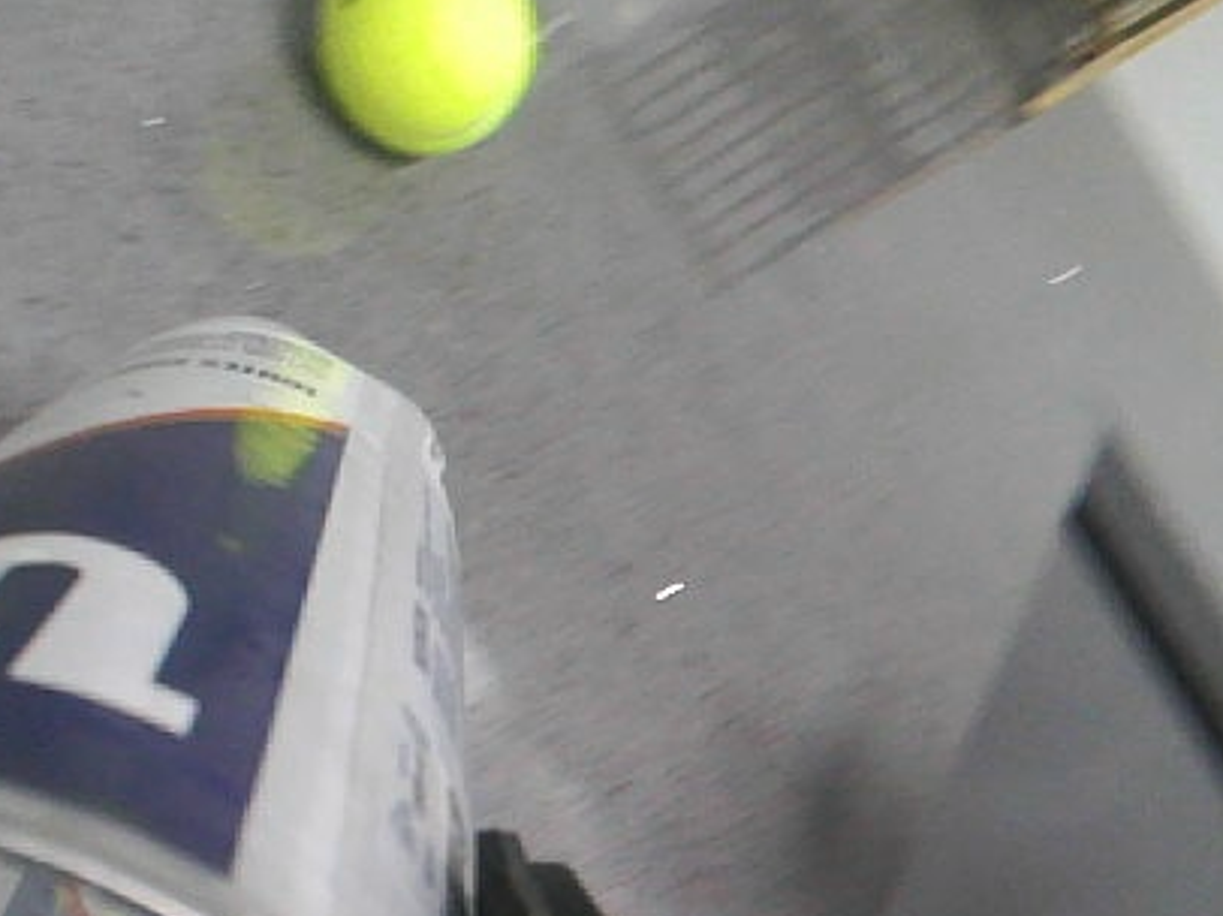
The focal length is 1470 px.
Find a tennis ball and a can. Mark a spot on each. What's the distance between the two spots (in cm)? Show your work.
Tennis ball: pixel (423, 49), depth ≈ 43.9 cm
Can: pixel (121, 703), depth ≈ 9.3 cm
Offset across the image ≈ 17.7 cm
Depth offset = 43.9 − 9.3 = 34.6 cm
Distance = √(offset across the image² + depth offset²) = √(17.7² + 34.6²) = 38.9 cm
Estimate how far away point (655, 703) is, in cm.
46.5
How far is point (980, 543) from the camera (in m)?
0.690
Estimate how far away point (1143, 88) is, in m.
1.226
